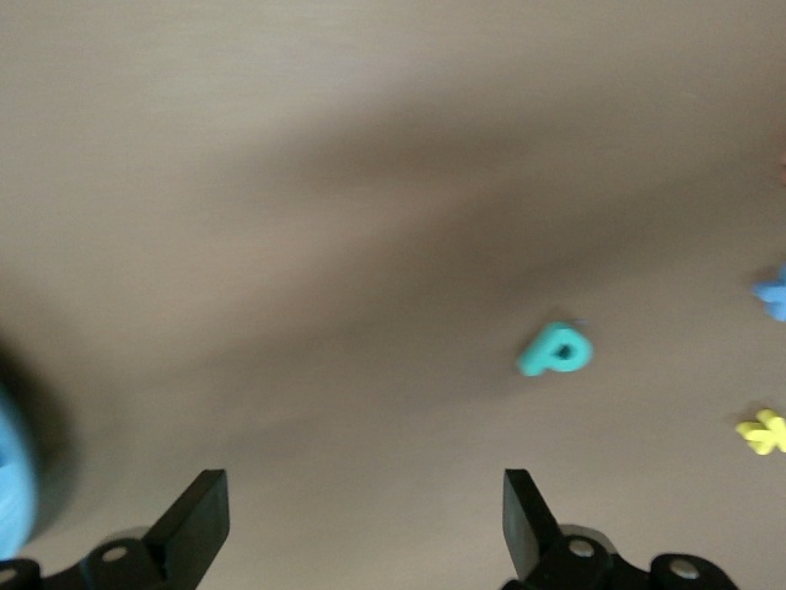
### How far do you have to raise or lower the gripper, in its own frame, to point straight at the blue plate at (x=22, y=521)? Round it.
0.05 m down

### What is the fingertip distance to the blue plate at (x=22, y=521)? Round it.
0.19 m

